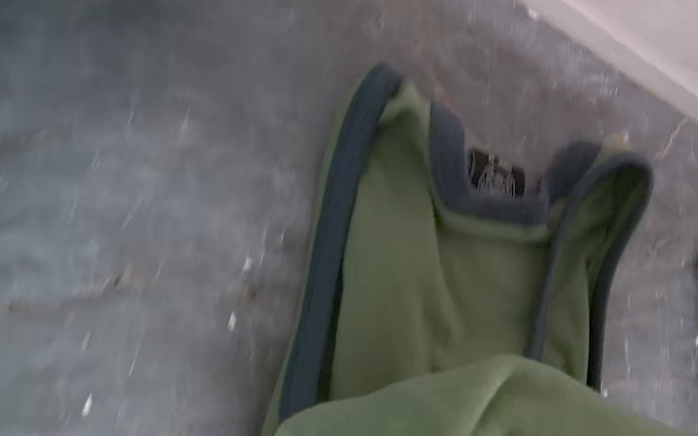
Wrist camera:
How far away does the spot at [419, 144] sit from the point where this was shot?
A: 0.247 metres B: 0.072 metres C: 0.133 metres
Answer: A: 0.247 metres
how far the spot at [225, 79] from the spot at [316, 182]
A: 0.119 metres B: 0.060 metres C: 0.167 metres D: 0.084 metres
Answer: B: 0.060 metres
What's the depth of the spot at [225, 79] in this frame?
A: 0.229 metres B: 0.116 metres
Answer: A: 0.229 metres
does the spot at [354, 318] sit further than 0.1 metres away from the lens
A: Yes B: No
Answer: A: Yes
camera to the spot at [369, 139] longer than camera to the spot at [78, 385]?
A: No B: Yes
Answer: B: Yes
